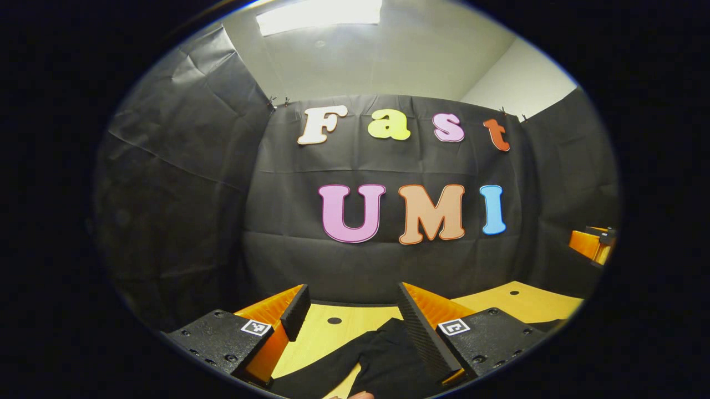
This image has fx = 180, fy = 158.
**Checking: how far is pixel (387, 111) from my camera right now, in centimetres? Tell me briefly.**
That's 88.6 centimeters.

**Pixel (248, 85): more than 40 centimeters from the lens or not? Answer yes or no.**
yes

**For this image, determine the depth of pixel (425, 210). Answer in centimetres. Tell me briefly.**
The depth is 73.4 centimeters.

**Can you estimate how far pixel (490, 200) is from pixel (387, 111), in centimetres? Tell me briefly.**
Around 79.4 centimeters.

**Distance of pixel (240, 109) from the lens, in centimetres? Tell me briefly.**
Pixel (240, 109) sits about 61.7 centimeters away.

